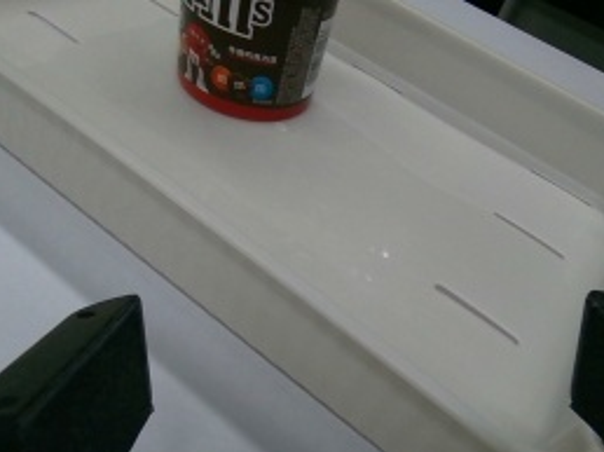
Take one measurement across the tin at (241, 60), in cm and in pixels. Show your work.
True span ~ 6.2 cm
Endpoints: (179, 60), (321, 60)
Span in pixels = 321 - 179 = 142 px
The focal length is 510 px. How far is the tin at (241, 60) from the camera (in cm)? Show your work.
Depth = focal length * true span / span in pixels = 510 * 6.2 / 142 = 22.3 cm
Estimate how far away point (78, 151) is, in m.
0.15
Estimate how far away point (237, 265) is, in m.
0.13
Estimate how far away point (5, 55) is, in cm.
21.8
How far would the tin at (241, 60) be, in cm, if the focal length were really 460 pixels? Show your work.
Depth = focal length * true span / span in pixels = 460 * 6.2 / 142 = 20.1 cm
